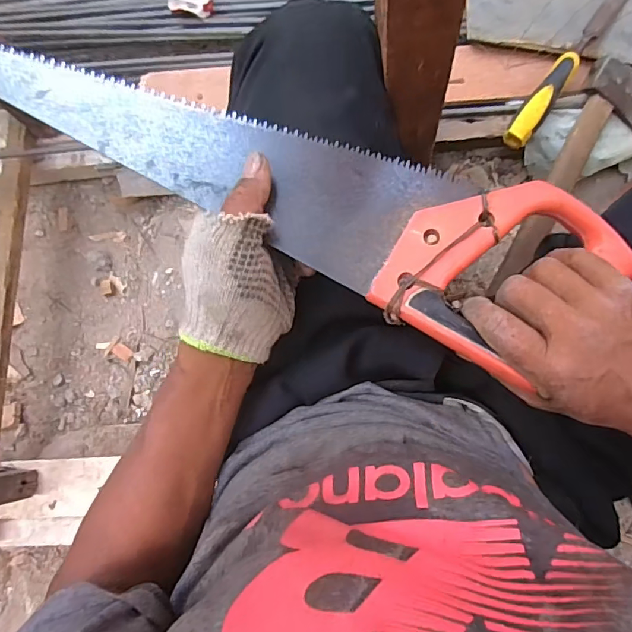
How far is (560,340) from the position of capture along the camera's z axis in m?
0.27

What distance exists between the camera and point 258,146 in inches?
13.16

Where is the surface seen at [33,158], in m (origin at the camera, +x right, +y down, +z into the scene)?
(-0.473, -0.262, 0.845)

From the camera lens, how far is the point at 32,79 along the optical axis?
34.6 cm

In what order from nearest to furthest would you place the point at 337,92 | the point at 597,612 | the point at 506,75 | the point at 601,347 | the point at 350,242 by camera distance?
1. the point at 597,612
2. the point at 601,347
3. the point at 350,242
4. the point at 337,92
5. the point at 506,75

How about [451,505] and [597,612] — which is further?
[451,505]

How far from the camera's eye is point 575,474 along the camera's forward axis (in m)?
0.38

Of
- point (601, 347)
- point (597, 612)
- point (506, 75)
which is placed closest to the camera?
point (597, 612)

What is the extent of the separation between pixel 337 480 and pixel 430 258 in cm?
15.5

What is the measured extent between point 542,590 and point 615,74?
58.6 centimetres

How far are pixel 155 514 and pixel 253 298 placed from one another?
168 millimetres

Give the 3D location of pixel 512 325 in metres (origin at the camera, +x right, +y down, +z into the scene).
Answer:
(0.117, 0.006, 0.279)

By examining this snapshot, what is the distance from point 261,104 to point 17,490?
57.4 cm

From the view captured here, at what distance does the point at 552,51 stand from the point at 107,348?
76.8 cm

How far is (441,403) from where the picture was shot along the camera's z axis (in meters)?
0.37

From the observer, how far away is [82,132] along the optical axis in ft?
1.11

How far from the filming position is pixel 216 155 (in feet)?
1.09

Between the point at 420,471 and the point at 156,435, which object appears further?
the point at 156,435

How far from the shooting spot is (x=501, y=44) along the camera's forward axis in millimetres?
621

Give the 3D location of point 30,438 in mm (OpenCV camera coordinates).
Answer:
(-462, 202, 782)

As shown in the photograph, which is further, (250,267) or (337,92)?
(337,92)

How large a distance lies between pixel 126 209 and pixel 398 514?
757mm

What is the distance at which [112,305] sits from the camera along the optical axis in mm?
808
